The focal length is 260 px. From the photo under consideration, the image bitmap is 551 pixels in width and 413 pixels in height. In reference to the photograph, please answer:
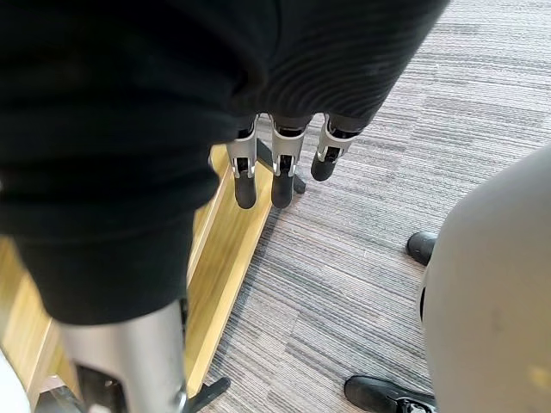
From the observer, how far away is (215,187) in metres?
0.060

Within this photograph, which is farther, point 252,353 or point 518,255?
point 252,353

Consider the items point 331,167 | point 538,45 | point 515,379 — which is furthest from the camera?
point 538,45

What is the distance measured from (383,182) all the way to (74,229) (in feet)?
1.984

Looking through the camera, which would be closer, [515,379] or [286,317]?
[515,379]

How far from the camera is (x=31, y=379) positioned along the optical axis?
0.273 m

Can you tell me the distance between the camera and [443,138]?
534 millimetres

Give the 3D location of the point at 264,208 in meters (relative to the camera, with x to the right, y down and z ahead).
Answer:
(-0.007, -0.016, 0.576)

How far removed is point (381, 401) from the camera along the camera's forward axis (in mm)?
488

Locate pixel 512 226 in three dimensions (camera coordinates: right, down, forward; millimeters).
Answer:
(108, 5, 114)

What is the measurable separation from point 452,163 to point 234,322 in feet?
2.002

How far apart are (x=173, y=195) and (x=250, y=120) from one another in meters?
0.051

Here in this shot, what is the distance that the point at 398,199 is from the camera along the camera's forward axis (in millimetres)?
554

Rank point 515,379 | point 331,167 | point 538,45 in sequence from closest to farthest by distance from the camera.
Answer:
1. point 515,379
2. point 331,167
3. point 538,45

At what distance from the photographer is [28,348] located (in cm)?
28.3

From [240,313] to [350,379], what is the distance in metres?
0.288

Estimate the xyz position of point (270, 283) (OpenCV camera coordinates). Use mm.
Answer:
(7, 168, 646)

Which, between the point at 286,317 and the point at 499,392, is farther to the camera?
the point at 286,317

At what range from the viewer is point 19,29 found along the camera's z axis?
0.104 ft

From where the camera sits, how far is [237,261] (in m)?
0.581

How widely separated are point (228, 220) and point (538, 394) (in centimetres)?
53.9

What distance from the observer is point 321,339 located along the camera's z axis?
22.68 inches
